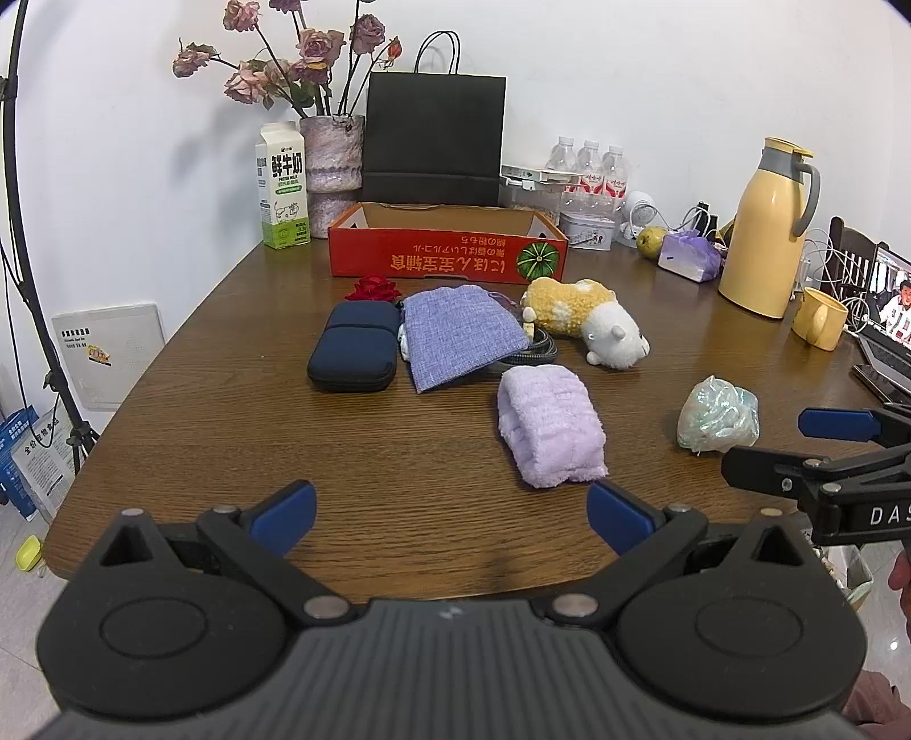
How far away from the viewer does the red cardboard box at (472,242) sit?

The estimated depth of the red cardboard box at (472,242) from the camera is 21.3 inches.

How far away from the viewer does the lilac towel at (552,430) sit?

The estimated depth of the lilac towel at (552,430) from the camera is 9.9 inches.

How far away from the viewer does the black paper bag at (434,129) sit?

The estimated depth of the black paper bag at (434,129) from the camera is 26.6 inches.

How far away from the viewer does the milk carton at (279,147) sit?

The estimated depth of the milk carton at (279,147) from the camera is 23.9 inches.

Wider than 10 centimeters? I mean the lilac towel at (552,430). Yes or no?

no

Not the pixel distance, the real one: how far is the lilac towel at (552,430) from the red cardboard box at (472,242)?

In the real scene, the lilac towel at (552,430) and the red cardboard box at (472,242) are separated by 14.1 inches, point to point.

